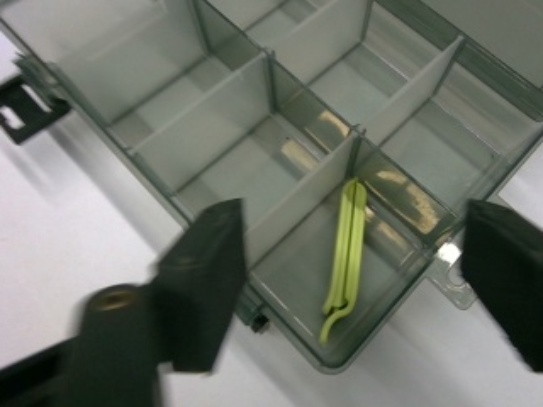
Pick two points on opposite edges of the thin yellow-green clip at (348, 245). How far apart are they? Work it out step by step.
Real span ≈ 6.1 cm
Opposite edges: (336, 323), (359, 182)
Span in pixels = sqrt((359 - 336)^2 + (323 - 182)^2) = 143 px
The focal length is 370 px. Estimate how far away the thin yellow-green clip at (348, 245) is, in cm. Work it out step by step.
Distance = focal length * real span / span in pixels = 370 * 6.1 / 143 = 15.8 cm
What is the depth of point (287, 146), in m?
0.174
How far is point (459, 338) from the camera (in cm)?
15.0
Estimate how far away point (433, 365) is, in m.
0.146
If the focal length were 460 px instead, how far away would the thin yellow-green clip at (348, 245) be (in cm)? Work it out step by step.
Distance = focal length * real span / span in pixels = 460 * 6.1 / 143 = 19.6 cm
